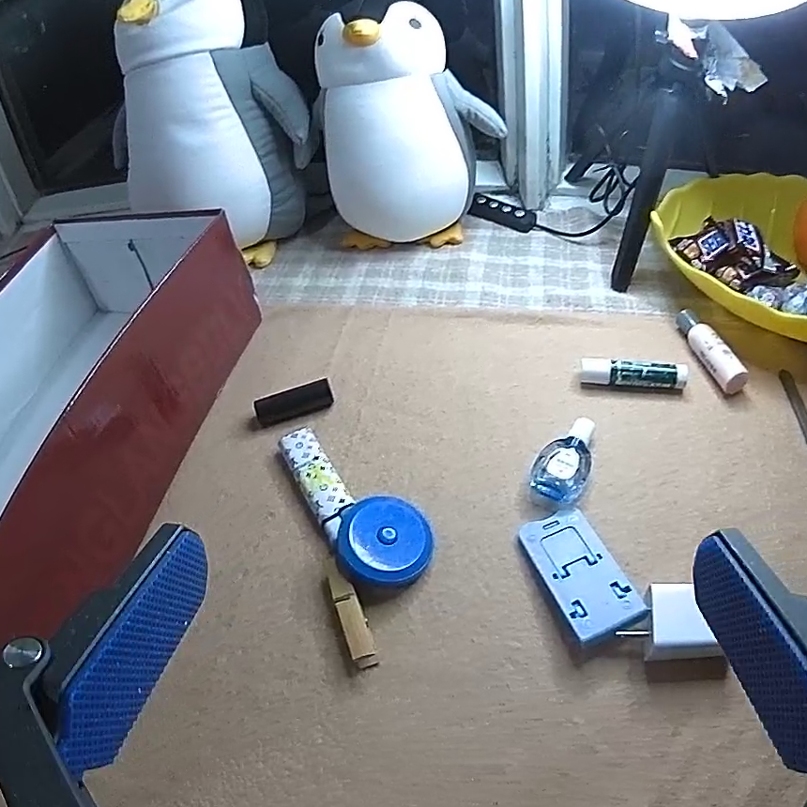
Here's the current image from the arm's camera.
How wide does the round blue disc seen at column 385, row 542 measure?
Answer: Close to 0.049 metres.
How far would I have to move to get from the round blue disc seen at column 385, row 542 to the white charger seen at column 677, row 631 in a straight line?
Answer: They're about 0.152 metres apart.
